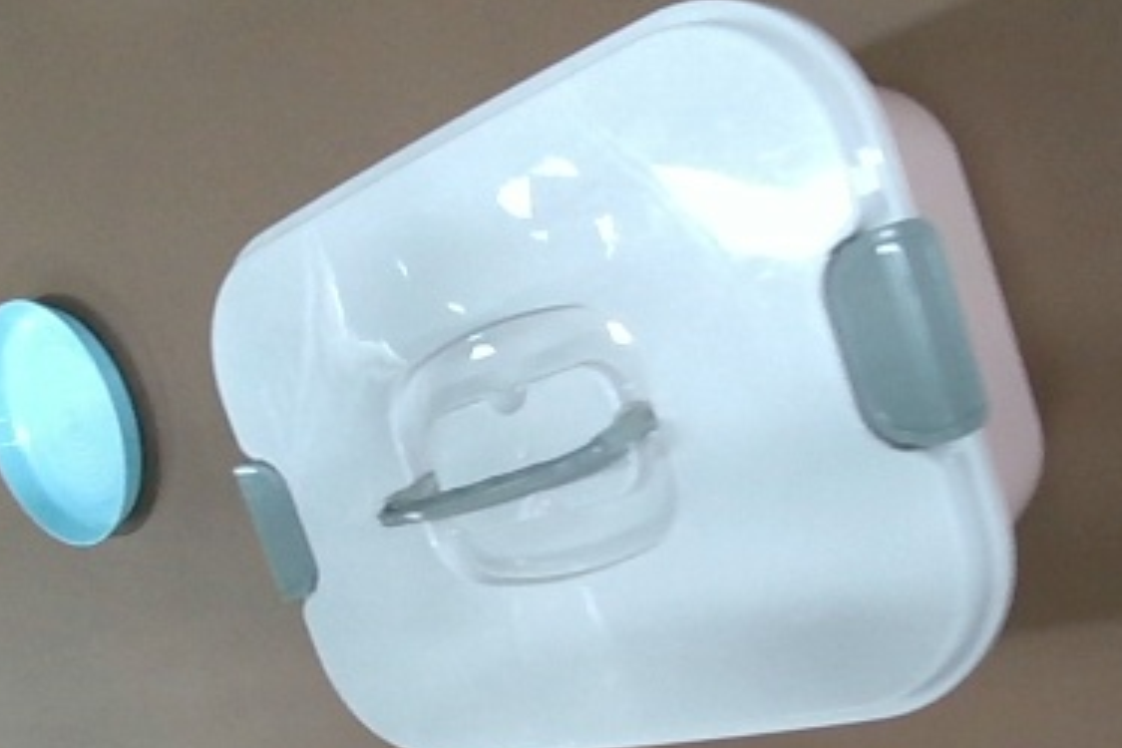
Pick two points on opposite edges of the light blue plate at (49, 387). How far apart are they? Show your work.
Actual size ≈ 18.2 cm
Edge pixels: (1, 305), (113, 529)
Apparent size = sqrt((113 - 1)^2 + (529 - 305)^2) = 250 px
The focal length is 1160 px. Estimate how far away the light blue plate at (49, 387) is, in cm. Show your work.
Distance = focal length * actual size / apparent size = 1160 * 18.2 / 250 = 84.4 cm
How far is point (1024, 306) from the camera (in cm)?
47.3
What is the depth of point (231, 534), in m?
0.792
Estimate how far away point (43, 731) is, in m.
1.011
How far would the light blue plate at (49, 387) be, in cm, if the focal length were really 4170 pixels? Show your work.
Distance = focal length * actual size / apparent size = 4170 * 18.2 / 250 = 303.6 cm
